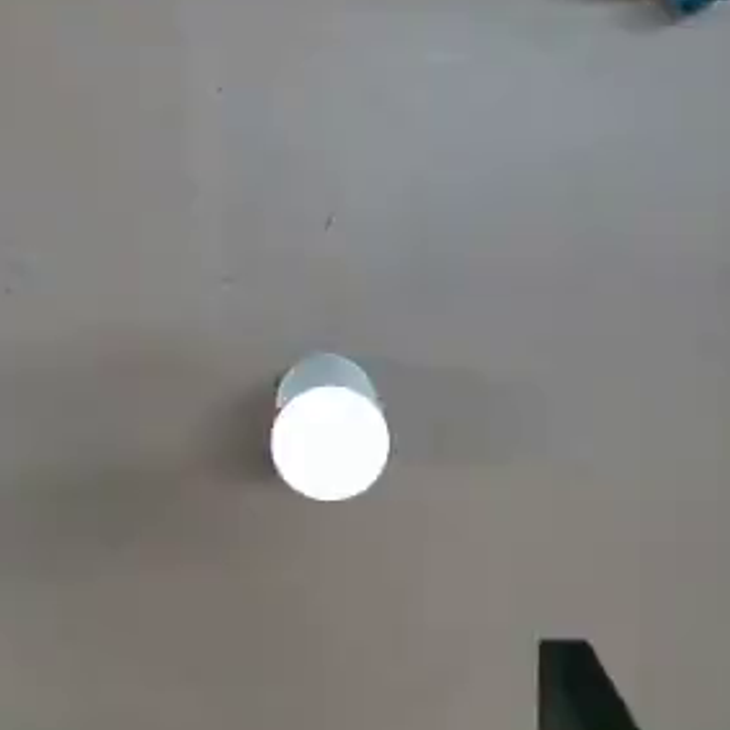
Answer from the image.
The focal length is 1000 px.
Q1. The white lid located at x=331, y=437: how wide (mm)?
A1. 54 millimeters

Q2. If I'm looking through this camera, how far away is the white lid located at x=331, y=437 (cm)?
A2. 46.6 centimeters

